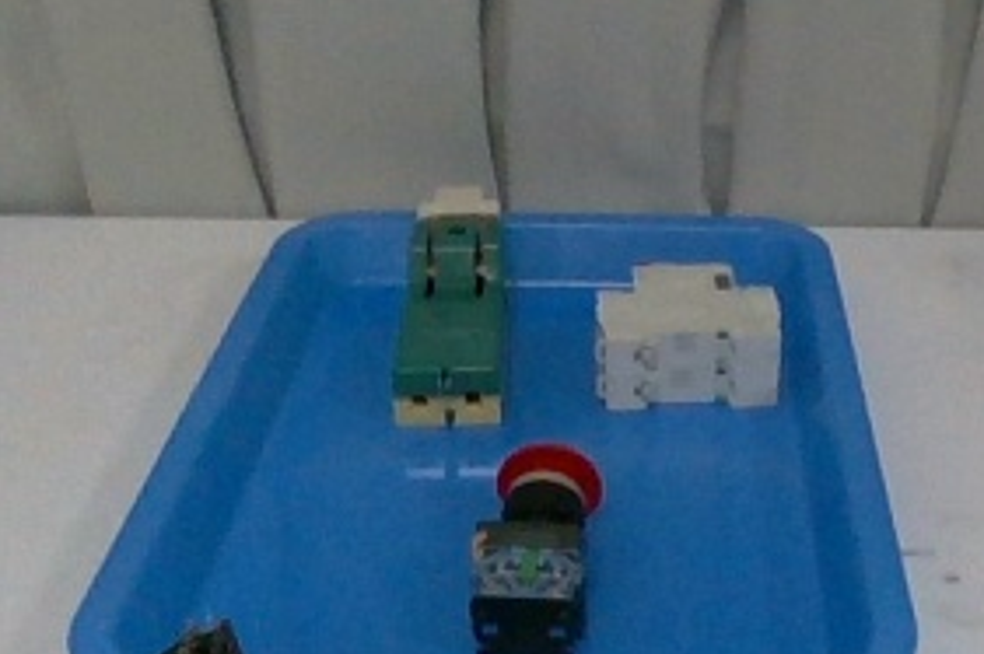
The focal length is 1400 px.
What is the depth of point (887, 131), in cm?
70.8
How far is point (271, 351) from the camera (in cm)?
59.6
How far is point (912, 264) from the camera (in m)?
0.722
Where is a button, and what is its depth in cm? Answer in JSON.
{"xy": [534, 561], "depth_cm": 46.6}
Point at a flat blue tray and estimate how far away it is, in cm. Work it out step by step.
Pixel: (285, 547)
Edge pixels: (162, 452), (883, 477)
Span in the image = √((883 - 162)² + (477 - 452)²) = 721 px
Physical span ≈ 26.6 cm
Distance = focal length × physical span / span in the image = 1400 × 26.6 / 721 = 51.7 cm
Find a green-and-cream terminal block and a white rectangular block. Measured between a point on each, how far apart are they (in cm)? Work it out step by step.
Green-and-cream terminal block: pixel (449, 316), depth ≈ 60.6 cm
White rectangular block: pixel (691, 344), depth ≈ 58.1 cm
Gap across the image ≈ 10.5 cm
Depth gap = 60.6 - 58.1 = 2.5 cm
Total distance = √(gap across the image² + depth gap²) = √(10.5² + 2.5²) = 10.8 cm
